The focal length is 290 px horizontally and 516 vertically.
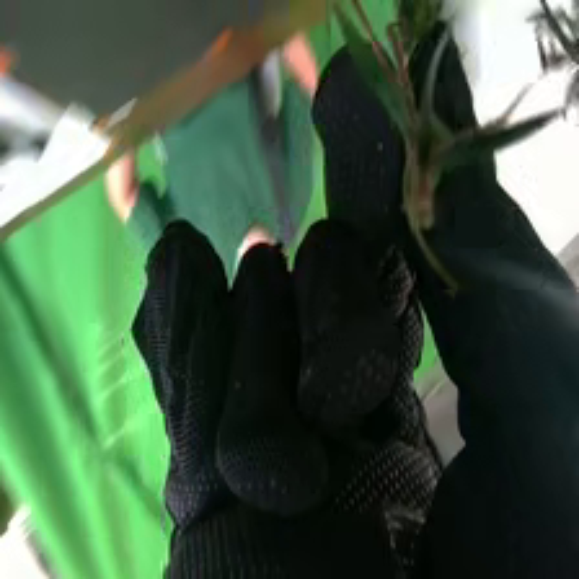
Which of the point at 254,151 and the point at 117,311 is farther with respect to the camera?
the point at 117,311

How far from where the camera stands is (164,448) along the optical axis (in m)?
1.282

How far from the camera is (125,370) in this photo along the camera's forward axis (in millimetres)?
1226

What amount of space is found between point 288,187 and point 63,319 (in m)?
0.954

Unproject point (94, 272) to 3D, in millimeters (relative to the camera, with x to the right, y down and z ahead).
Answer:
(-798, -33, 1167)

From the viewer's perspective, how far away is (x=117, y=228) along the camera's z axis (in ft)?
3.821

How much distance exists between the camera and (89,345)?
46.53 inches

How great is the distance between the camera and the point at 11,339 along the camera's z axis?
1097mm

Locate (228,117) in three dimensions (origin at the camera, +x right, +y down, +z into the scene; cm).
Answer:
(-18.1, -27.1, 82.9)

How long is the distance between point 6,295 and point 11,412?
0.816 feet

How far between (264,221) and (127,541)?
1.040 meters

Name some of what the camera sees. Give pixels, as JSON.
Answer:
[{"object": "green sprig", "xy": [420, 182]}]

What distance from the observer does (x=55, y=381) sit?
45.25 inches

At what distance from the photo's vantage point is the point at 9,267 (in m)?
1.096

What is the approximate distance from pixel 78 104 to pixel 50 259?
1199 mm

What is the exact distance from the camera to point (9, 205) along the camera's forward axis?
282 mm
